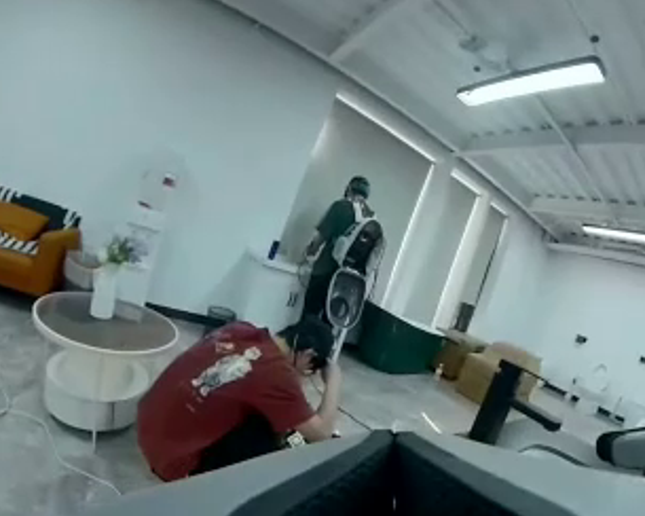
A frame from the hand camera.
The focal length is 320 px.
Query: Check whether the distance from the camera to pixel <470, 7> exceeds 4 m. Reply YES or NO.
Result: NO
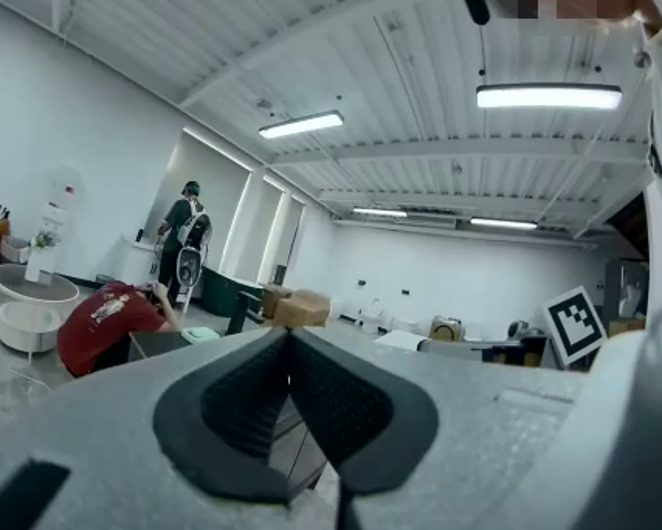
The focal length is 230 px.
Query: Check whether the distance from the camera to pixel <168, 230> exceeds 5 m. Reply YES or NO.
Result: NO
